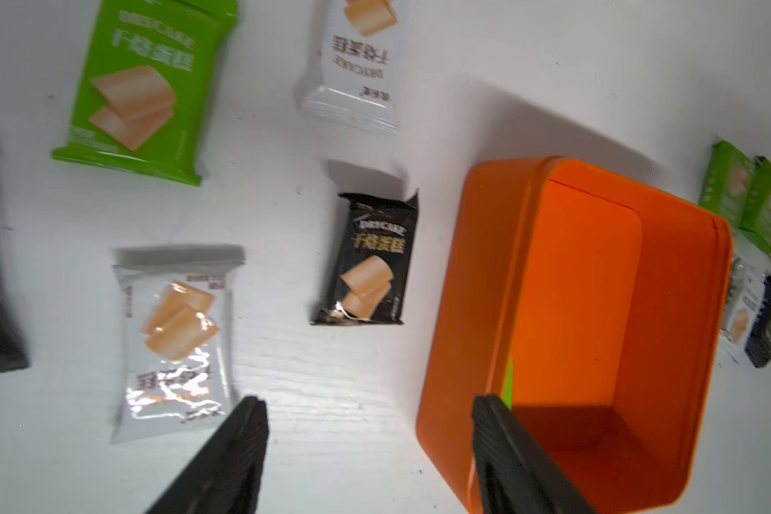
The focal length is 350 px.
Approaching the black packet at column 365, row 294 to sweep it apart from the green cookie packet at column 165, row 26: come at it from the right or left, in camera terms? left
In a horizontally mirrored copy of this shot, the green cookie packet at column 165, row 26 sits on which side of the white packet at column 355, row 97, right or left? right
